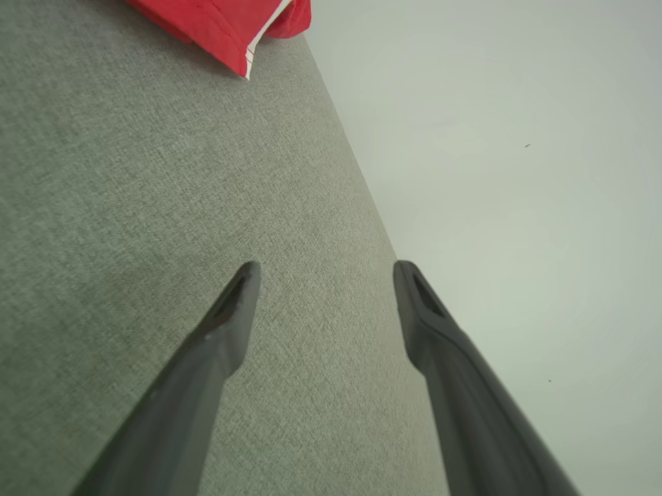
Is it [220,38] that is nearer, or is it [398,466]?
[220,38]

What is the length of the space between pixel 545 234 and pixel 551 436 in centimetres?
53.5

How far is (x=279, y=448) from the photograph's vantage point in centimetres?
15.7

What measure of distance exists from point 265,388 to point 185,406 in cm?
10.2

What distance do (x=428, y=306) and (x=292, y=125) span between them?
19.7 centimetres

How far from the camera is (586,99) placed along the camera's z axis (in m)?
0.498

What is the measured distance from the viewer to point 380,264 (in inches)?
13.53

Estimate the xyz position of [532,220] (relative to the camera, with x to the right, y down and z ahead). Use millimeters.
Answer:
(353, -49, 594)

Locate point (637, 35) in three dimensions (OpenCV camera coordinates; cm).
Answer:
(41.0, -28.6, 44.3)

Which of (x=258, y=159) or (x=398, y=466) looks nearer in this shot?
(x=258, y=159)

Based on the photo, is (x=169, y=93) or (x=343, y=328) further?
(x=343, y=328)

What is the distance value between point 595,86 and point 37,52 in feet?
2.085

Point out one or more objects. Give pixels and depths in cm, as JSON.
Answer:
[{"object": "garment", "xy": [226, 21], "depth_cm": 15.3}]

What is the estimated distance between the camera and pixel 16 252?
0.091m

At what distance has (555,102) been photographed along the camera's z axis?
0.509 meters

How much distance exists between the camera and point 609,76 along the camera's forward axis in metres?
0.476

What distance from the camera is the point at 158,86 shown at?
144 mm

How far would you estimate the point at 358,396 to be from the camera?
22.6cm
